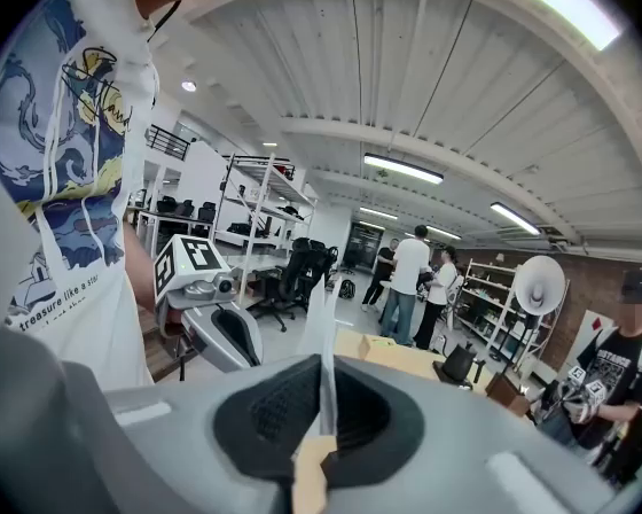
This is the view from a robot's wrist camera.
(1) Check: the point at 307,148 nearer than 500 centimetres to camera?
Solution: yes
(2) Check: the point at 346,252 nearer than 800 centimetres to camera?
Solution: yes
(3) Check: the point at 263,288 nearer than 500 centimetres to camera?
Solution: yes
